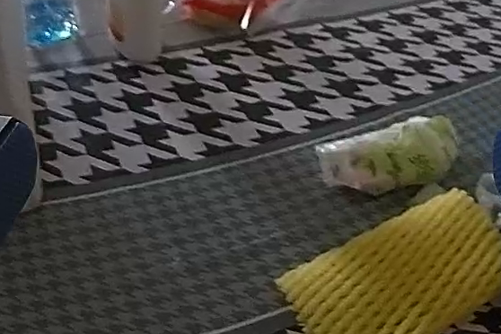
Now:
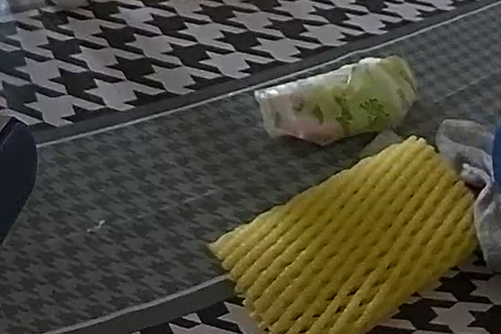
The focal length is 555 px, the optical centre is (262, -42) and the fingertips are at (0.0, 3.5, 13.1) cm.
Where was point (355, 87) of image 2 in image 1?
[405, 143]
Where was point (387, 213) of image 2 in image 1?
[431, 255]
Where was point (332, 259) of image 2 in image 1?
[382, 293]
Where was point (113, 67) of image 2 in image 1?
[184, 120]
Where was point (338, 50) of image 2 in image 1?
[388, 109]
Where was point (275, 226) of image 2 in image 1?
[333, 265]
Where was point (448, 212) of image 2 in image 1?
[484, 255]
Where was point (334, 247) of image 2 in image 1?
[384, 283]
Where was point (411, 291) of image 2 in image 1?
[449, 322]
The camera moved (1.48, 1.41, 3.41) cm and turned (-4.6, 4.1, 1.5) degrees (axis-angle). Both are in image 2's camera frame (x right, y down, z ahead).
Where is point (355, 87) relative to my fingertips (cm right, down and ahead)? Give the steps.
In image 1: (405, 143)
Lens distortion: too large to triangulate
Estimated depth ≈ 28.2 cm
Right of the camera ≈ 4.9 cm
Down from the camera ≈ 6.8 cm
From the fingertips = (right, down, depth) − fingertips = (4.9, 6.8, 28.2) − (0.0, 3.5, 13.1) = (4.9, 3.3, 15.1) cm
Between the fingers? no
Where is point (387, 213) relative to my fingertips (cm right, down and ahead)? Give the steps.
In image 1: (431, 255)
Lens distortion: too large to triangulate
Estimated depth ≈ 21.3 cm
Right of the camera ≈ 5.3 cm
Down from the camera ≈ 10.8 cm
From the fingertips = (right, down, depth) − fingertips = (5.3, 10.8, 21.3) − (0.0, 3.5, 13.1) = (5.3, 7.3, 8.2) cm
Between the fingers? no
